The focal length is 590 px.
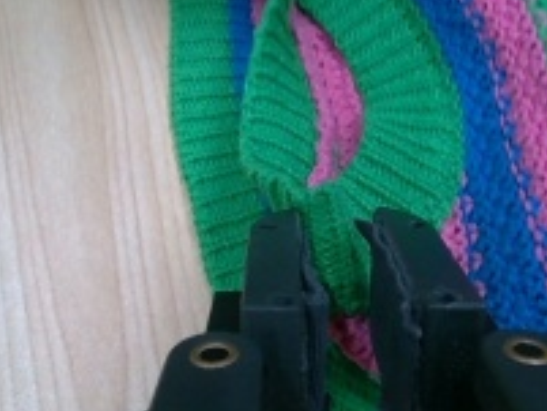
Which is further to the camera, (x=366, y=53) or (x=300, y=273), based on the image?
(x=366, y=53)

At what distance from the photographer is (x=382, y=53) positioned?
5.44 inches

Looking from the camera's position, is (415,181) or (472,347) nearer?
(472,347)

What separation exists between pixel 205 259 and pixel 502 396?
73 mm

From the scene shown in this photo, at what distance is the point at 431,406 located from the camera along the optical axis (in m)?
0.073

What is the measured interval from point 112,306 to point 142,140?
0.042m

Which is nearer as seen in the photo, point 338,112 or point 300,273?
point 300,273

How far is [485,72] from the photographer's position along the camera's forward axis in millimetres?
123

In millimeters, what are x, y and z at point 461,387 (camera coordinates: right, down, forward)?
(23, 23, 72)

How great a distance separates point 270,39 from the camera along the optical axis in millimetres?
136

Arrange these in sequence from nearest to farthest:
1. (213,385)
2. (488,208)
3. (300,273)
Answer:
1. (213,385)
2. (300,273)
3. (488,208)

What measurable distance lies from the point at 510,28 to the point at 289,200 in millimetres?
62

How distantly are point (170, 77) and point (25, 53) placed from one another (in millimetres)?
39

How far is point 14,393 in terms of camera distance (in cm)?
11.7

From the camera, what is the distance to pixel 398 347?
7.7cm

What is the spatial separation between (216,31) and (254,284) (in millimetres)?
96

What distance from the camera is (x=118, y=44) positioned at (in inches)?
6.27

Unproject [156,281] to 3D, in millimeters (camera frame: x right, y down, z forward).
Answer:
(-25, 17, 130)

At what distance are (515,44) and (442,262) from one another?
6.5 cm

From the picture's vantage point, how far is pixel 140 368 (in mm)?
121

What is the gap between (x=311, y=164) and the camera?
123mm

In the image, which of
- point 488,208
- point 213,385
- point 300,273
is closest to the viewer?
point 213,385

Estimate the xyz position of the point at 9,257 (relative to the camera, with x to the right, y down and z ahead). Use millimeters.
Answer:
(-58, 11, 130)
